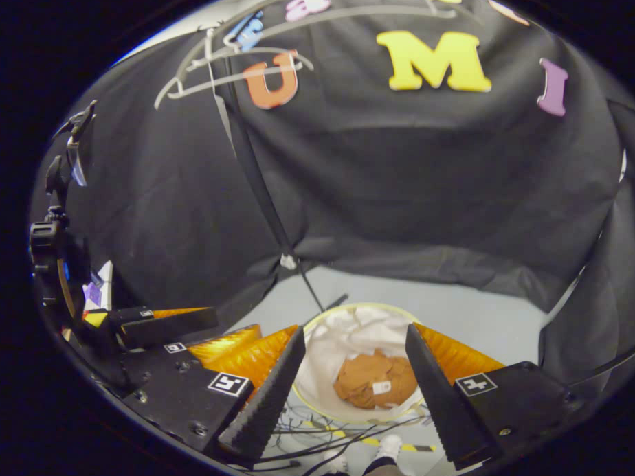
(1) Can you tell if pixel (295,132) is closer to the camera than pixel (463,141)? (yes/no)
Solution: no
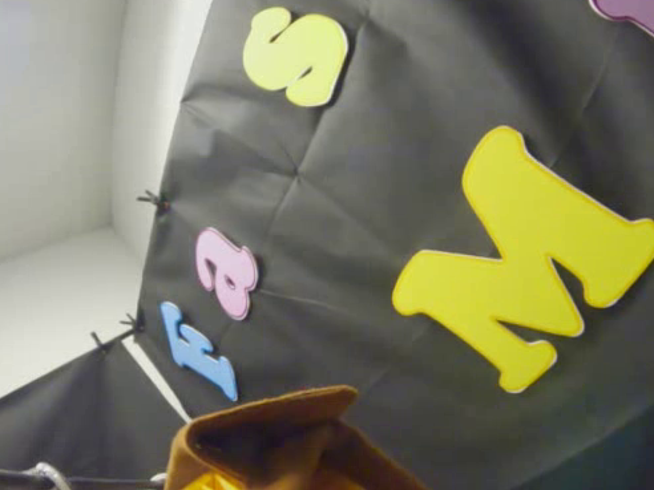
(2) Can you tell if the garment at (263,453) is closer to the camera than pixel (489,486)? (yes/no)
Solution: yes
